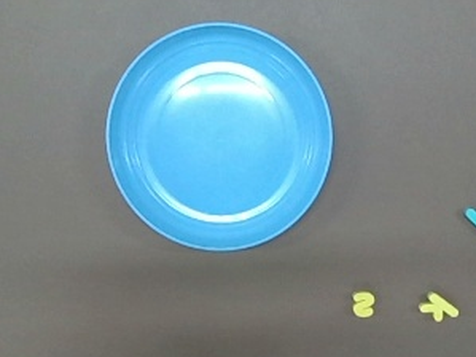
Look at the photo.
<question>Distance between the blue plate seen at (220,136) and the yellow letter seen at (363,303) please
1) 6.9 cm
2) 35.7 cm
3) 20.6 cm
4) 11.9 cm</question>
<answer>3</answer>
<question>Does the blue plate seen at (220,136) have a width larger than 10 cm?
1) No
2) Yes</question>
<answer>2</answer>
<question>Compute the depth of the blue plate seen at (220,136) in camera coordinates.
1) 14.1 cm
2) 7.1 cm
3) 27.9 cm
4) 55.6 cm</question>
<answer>4</answer>
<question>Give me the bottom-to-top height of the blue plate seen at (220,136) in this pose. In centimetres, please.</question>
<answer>2.2 cm</answer>
